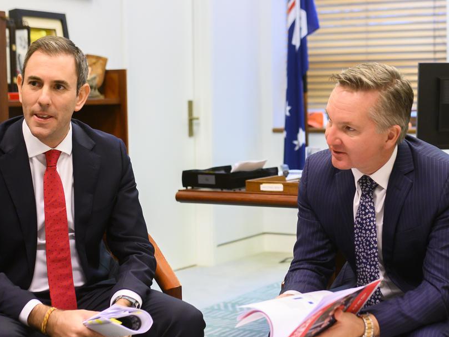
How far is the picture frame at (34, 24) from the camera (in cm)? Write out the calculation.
Edges: (8, 16), (67, 26)
Physical size: about 32.1 cm
Size in the image = sqrt((67 - 8)^2 + (26 - 16)^2) = 60 px
Focal length: about 780 px
Depth = focal length * physical size / size in the image = 780 * 32.1 / 60 = 417.3 cm
